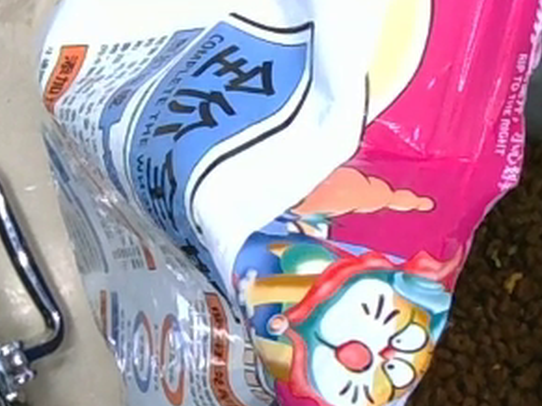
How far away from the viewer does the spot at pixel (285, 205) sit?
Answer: 12.2 cm
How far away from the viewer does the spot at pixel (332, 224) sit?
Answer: 11.8 cm
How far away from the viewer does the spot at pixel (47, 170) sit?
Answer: 42.2 cm
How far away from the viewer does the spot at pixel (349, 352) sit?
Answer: 10.4 cm
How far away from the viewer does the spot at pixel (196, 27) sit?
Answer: 15.3 cm
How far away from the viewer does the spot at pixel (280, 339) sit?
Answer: 10.7 cm
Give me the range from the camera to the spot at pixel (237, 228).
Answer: 12.2 cm
